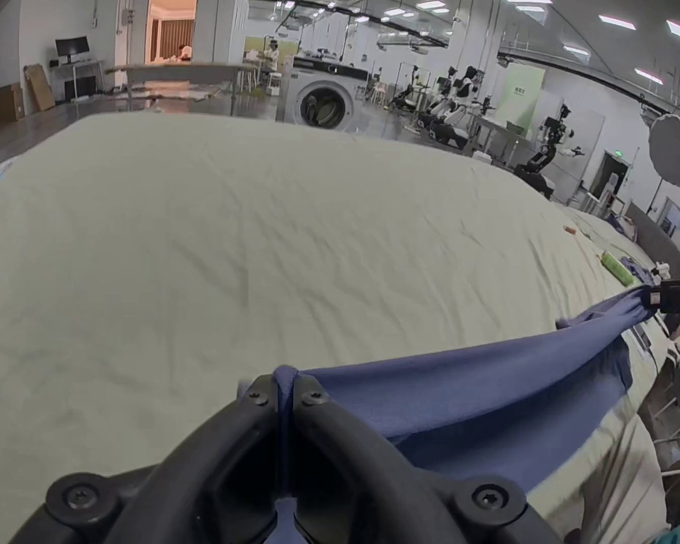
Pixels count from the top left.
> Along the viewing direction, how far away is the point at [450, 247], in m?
0.500
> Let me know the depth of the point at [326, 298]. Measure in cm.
32.4
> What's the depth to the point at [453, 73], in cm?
486.9
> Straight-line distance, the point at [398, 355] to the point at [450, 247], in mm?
279
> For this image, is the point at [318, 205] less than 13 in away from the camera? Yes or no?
no
